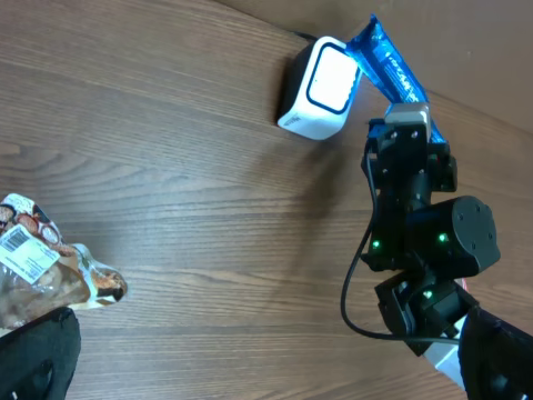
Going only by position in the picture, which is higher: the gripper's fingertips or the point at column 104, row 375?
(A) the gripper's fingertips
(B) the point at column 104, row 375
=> A
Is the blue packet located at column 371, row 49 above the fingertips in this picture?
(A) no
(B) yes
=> B
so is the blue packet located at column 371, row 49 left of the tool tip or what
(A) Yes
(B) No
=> B
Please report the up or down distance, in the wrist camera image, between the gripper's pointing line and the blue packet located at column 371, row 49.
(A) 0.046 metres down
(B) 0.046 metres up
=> B
